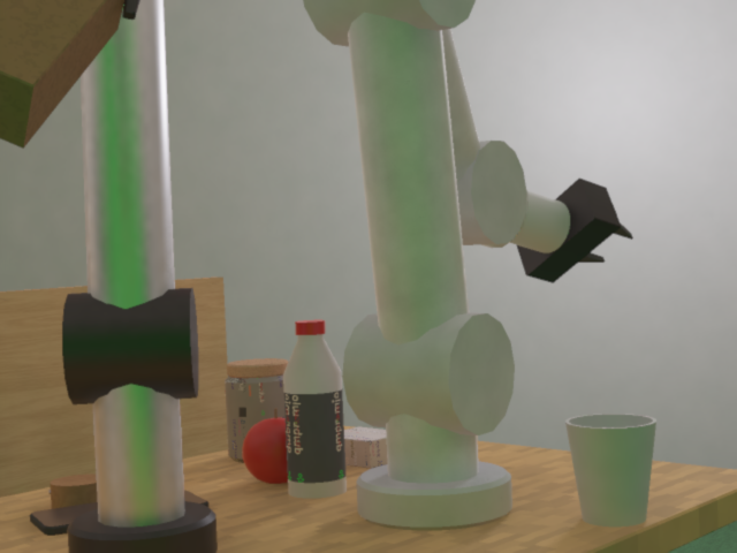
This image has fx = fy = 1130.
Which of the two, the bottle @ (313, 416) or the cup @ (612, 467), is further from the camera? Format: JSON
Answer: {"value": "bottle"}
Which of the two, the point at (217, 391) or the point at (511, 514), is further from the camera? Format: JSON
Answer: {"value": "point at (217, 391)"}
Which of the two, the point at (179, 451) or the point at (333, 493), is further from the camera? Format: JSON
Answer: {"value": "point at (333, 493)"}
Estimate the camera's range to the point at (296, 372). Give it in metres. Format: JSON
Answer: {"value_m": 1.111}
Find the distance between the cup @ (612, 467) and the bottle @ (313, 416). Give it in metres. Format: JSON
Answer: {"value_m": 0.304}
Can you tell how far the point at (21, 530) is from the camera (metres)? Format: JSON
Answer: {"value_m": 1.031}
what is distance between the point at (502, 229) and the point at (21, 530)
Give it in metres. Format: JSON
Answer: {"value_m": 0.546}
For this image, is the point at (502, 229) less than 2 m away from the camera? Format: JSON
Answer: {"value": true}
